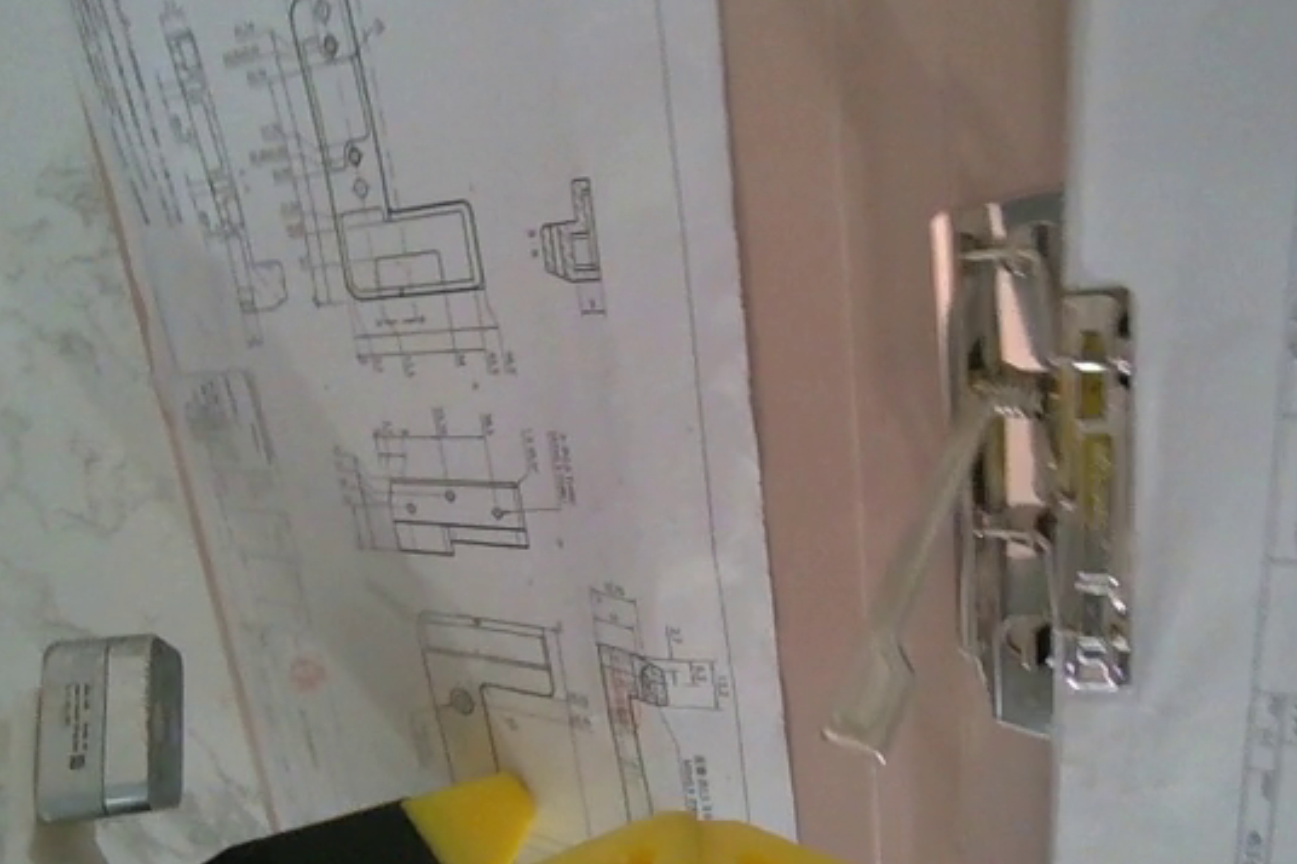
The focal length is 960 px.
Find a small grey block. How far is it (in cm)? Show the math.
Position in the image: (110, 722)
Endpoints: (107, 637), (107, 816)
Apparent size = 816 - 637 = 179 px
Actual size ≈ 4.2 cm
Depth = focal length * actual size / apparent size = 960 * 4.2 / 179 = 22.5 cm
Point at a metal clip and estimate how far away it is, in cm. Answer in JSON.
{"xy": [1044, 494], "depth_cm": 17.0}
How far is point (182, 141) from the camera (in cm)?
26.3
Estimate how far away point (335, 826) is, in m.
0.23
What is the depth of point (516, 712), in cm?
26.0
